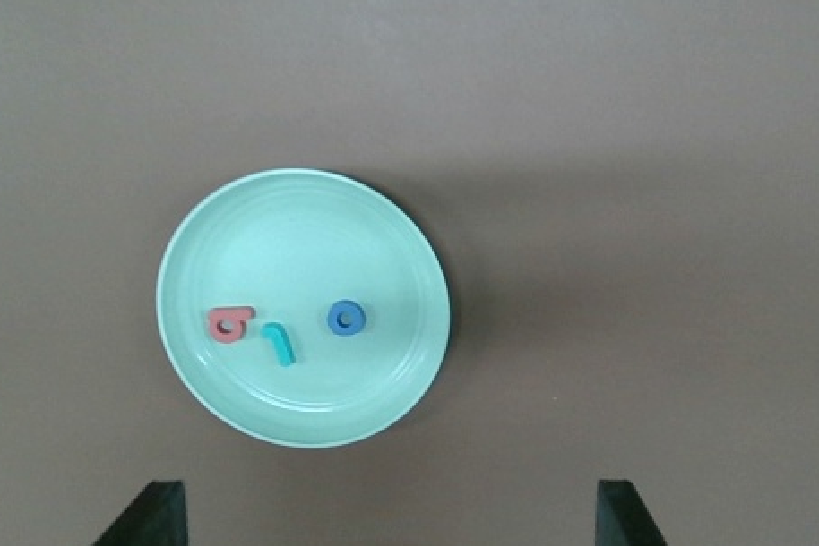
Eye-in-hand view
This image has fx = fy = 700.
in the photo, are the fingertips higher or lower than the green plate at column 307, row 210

lower

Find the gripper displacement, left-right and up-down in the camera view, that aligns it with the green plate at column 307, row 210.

left 0.079 m / up 0.051 m

